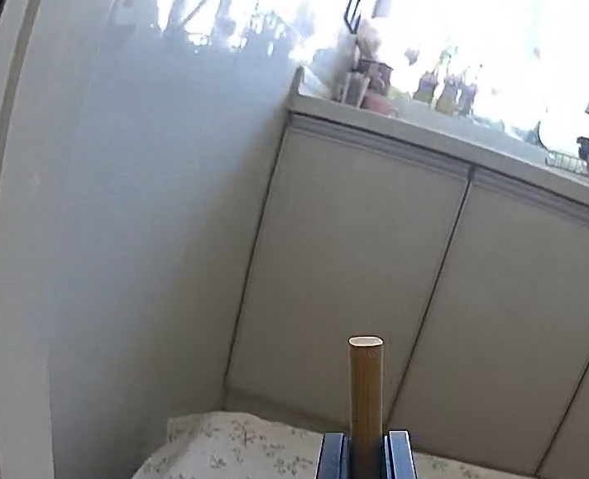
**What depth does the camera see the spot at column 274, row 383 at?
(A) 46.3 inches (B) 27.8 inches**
(A) 46.3 inches

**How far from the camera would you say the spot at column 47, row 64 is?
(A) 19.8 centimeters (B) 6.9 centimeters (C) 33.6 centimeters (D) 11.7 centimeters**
(A) 19.8 centimeters

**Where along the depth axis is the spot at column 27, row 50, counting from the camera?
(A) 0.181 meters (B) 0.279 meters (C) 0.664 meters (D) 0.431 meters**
(A) 0.181 meters

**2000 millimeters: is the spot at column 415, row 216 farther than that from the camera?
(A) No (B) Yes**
(A) No

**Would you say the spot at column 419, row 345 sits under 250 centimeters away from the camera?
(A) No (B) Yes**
(B) Yes

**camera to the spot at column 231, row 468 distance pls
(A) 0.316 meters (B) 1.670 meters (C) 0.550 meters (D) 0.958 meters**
(C) 0.550 meters

